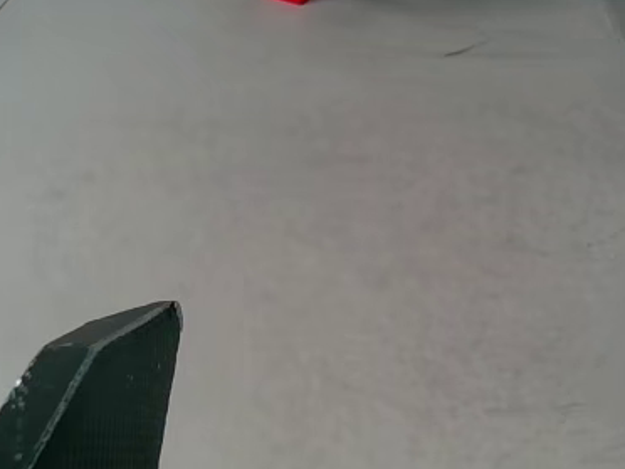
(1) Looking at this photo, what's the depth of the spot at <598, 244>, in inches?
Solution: 9.6 in
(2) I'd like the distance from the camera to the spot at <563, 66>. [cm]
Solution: 33.1 cm
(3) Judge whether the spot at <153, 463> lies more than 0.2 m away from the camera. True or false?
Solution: false
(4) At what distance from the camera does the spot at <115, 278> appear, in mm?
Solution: 260 mm
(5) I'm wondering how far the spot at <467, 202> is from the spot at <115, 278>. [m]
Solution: 0.143 m
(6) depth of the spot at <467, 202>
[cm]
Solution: 26.9 cm
